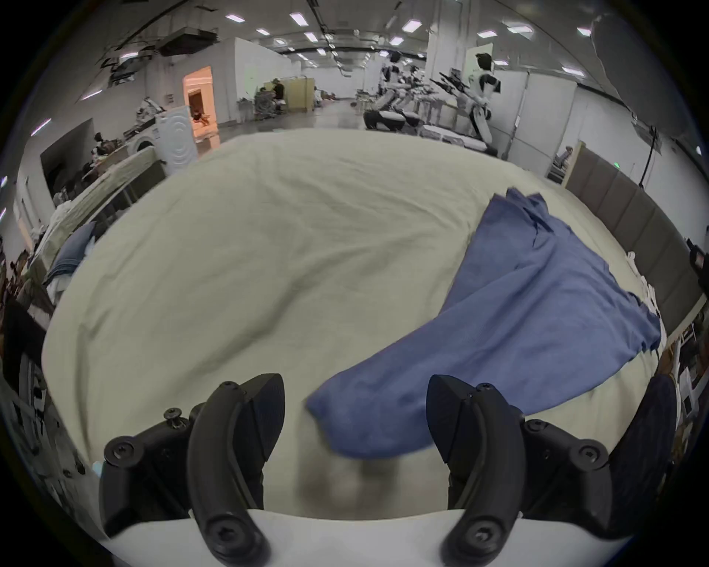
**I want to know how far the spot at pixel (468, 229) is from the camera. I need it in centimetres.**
It's about 26.4 cm away.

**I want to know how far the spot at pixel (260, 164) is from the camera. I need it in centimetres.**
It's about 41.3 cm away.

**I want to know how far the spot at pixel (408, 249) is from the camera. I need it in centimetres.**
It's about 22.6 cm away.

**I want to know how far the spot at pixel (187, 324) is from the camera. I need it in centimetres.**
It's about 15.2 cm away.

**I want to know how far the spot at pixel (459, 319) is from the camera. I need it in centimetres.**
It's about 16.5 cm away.

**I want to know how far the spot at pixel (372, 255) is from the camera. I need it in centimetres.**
It's about 21.7 cm away.

